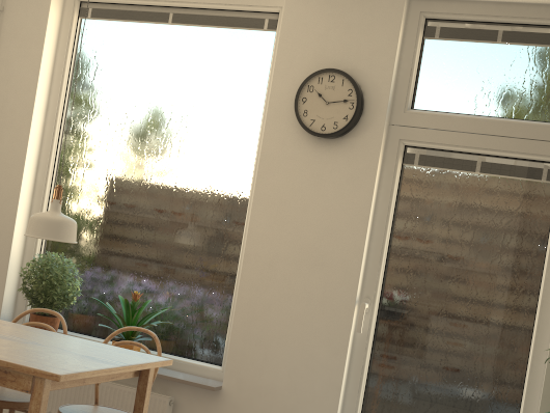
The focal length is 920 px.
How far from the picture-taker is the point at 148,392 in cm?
418

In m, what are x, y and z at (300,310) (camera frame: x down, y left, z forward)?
(0.56, -0.14, 4.91)

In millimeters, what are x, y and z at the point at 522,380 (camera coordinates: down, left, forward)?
(863, -1227, 4577)

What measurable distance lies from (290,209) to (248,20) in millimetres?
1183

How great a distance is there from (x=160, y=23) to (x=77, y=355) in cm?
245

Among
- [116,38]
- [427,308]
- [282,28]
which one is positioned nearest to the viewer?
[427,308]

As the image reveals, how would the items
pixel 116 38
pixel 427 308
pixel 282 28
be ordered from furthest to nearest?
pixel 116 38, pixel 282 28, pixel 427 308

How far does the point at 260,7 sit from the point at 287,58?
1.44ft

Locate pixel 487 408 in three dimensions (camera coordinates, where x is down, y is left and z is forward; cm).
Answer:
(101, -107, 463)

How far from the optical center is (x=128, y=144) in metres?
5.60

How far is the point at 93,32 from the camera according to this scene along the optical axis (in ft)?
18.9

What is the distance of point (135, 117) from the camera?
5.59 m

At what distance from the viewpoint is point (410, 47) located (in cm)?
491

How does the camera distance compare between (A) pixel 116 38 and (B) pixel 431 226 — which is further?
(A) pixel 116 38

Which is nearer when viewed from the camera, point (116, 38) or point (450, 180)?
point (450, 180)

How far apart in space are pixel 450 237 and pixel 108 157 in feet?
7.10

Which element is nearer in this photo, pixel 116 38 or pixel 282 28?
pixel 282 28

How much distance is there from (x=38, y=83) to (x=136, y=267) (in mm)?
1300

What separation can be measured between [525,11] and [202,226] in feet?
6.92

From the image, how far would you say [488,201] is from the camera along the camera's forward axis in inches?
186

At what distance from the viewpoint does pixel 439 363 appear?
4733 mm

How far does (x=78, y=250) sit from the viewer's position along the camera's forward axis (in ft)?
18.6

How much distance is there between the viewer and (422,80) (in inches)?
193
